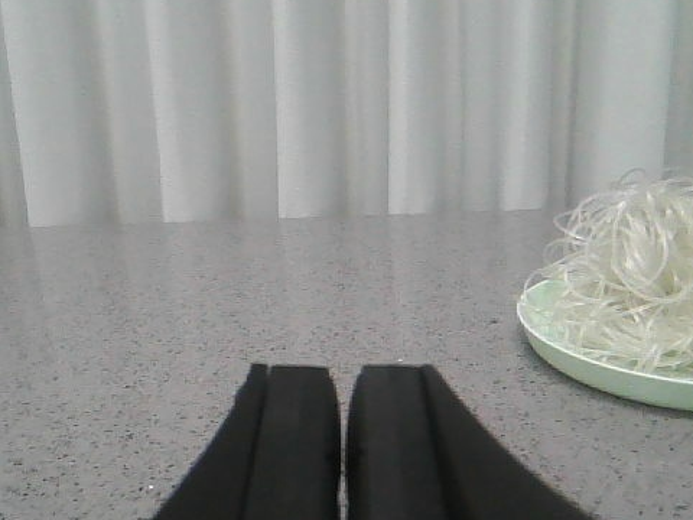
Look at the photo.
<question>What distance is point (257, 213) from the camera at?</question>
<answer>I'd estimate 816 millimetres.</answer>
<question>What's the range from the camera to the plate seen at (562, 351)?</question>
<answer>I'd estimate 376 millimetres.</answer>
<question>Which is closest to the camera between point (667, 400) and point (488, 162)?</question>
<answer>Point (667, 400), by the look of it.</answer>
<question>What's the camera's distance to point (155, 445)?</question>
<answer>It's 341 millimetres away.</answer>
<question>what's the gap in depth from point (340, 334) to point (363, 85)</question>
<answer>309 millimetres more distance.</answer>
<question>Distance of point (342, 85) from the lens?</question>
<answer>Somewhere near 775 millimetres.</answer>
